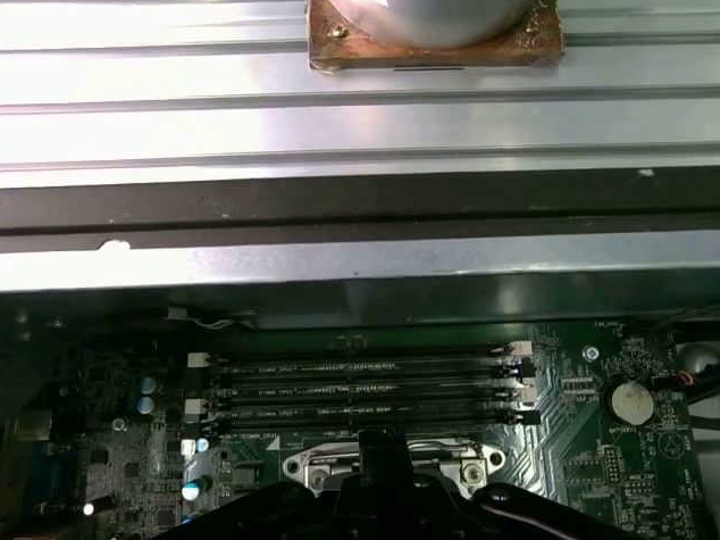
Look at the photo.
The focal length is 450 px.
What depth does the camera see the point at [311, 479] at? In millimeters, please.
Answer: About 202 mm.
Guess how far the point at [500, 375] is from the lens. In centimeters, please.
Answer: About 21.3 cm.
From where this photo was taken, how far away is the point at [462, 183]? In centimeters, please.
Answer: About 7.9 cm.
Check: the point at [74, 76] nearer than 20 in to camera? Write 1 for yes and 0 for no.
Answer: 1
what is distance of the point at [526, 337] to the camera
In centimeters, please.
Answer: About 22.3 cm.
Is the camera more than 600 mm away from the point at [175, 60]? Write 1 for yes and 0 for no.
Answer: 0
